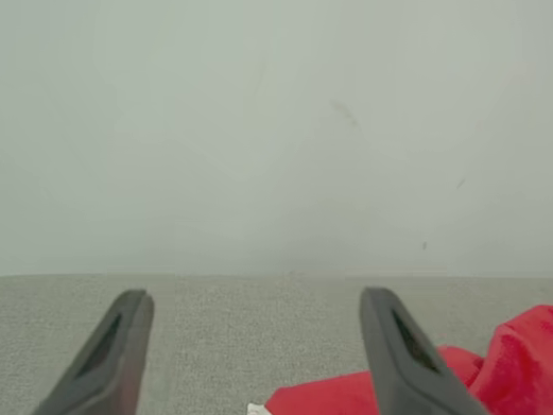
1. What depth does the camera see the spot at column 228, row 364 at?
0.310 metres
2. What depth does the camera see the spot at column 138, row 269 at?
0.685 metres
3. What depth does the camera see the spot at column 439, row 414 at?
0.073 metres
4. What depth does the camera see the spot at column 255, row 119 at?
0.621 metres
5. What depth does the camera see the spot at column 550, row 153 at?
0.684 metres
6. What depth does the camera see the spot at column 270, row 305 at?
0.383 metres
